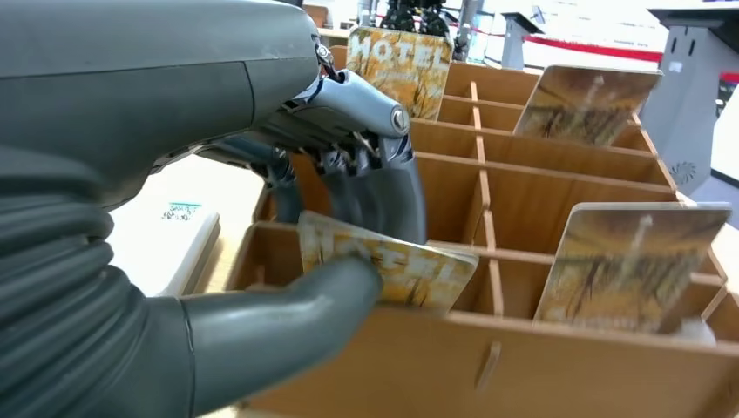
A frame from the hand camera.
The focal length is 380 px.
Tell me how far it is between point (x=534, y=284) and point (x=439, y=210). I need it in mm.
Around 67 mm, point to point.

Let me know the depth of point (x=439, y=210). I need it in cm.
I'd say 21.9 cm.

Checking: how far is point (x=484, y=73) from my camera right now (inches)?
10.1 in, roughly.

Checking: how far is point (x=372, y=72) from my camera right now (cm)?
Depth: 21.6 cm.

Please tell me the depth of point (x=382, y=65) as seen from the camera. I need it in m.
Around 0.213 m.

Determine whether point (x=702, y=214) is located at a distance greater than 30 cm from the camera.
no

